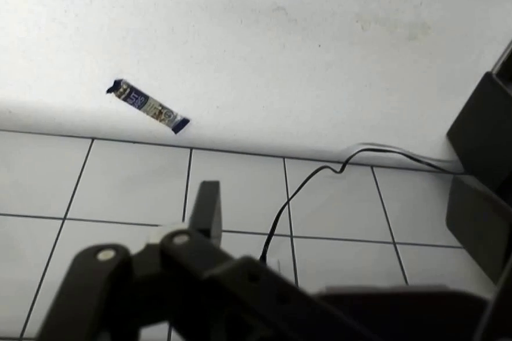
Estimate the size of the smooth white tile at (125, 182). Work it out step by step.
Real size ~ 19.8 cm
Opposite edges: (80, 178), (186, 188)
Size in the image = sqrt((186 - 80)**2 + (188 - 178)**2) = 106 px
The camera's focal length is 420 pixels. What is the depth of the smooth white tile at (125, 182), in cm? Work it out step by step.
Distance = focal length * real size / size in the image = 420 * 19.8 / 106 = 78.5 cm
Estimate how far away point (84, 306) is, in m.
0.087
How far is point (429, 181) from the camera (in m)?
0.958
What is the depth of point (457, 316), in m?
0.086
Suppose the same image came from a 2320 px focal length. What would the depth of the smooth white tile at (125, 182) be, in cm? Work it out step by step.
Distance = focal length * real size / size in the image = 2320 * 19.8 / 106 = 433.4 cm
